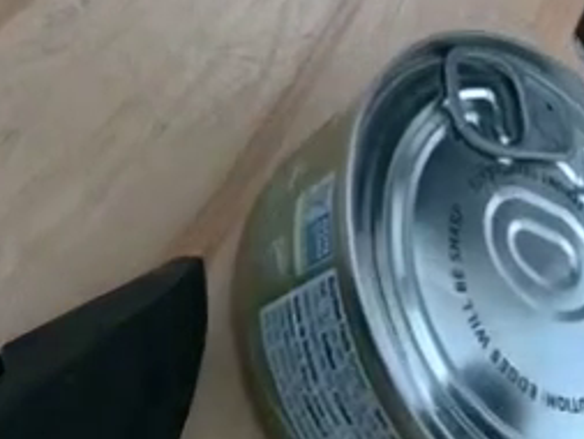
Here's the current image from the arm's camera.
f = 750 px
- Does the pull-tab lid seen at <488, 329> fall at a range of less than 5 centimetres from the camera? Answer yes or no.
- No
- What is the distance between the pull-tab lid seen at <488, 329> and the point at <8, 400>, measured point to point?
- About 5.8 centimetres
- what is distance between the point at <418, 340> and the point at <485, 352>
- About 1.1 centimetres
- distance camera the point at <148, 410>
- About 9.2 centimetres
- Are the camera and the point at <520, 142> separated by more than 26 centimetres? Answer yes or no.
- No
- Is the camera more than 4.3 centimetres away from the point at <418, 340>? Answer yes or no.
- Yes
